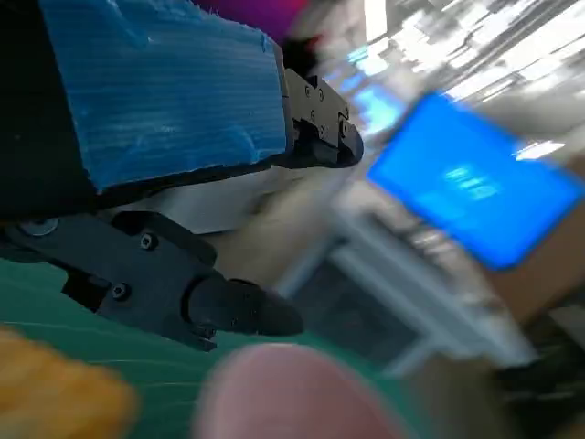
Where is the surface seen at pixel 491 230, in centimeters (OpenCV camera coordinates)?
(64.1, 2.6, 114.2)

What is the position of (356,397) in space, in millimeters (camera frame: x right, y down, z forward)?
(58, 156, 318)

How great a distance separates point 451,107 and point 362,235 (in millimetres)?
494

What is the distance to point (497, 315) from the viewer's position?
1172 mm

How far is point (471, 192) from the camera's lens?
3.759 feet

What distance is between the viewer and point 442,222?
46.65 inches

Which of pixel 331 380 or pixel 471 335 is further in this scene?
pixel 471 335

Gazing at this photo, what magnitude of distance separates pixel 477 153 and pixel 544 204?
0.25m

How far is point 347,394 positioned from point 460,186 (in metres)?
1.00

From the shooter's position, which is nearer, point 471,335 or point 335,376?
point 335,376

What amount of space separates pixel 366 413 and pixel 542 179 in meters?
1.08

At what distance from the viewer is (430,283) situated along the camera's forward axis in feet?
3.57

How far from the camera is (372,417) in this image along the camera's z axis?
12.31 inches

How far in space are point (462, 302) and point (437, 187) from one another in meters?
0.37

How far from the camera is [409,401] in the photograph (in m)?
0.54

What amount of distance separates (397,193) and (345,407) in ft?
3.23

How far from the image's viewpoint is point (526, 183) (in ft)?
3.59

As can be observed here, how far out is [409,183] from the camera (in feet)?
3.93

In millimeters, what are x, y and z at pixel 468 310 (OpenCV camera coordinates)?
(514, 257, 1034)

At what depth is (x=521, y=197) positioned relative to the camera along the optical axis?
1103mm
